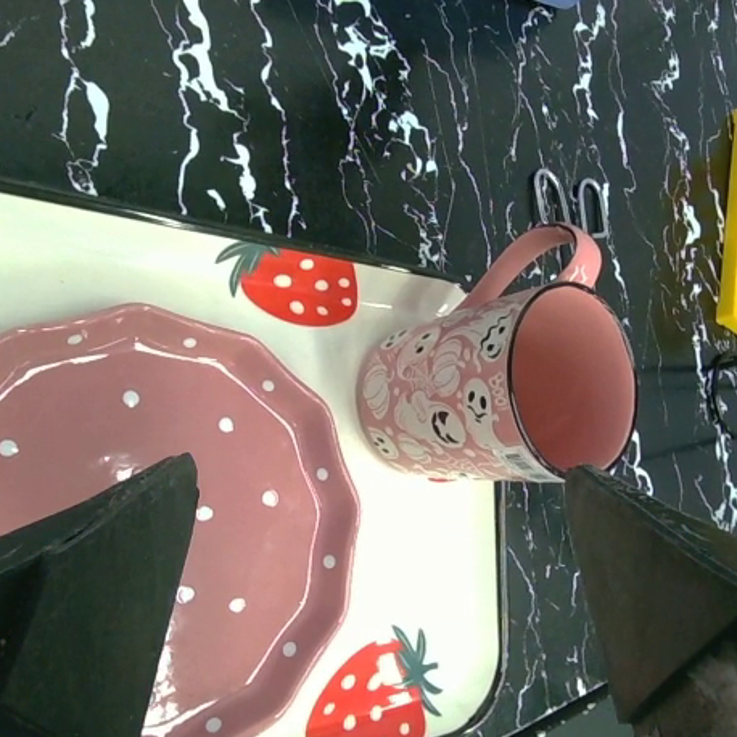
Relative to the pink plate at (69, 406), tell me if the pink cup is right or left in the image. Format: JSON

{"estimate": "right"}

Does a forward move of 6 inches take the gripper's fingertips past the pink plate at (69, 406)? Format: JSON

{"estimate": true}

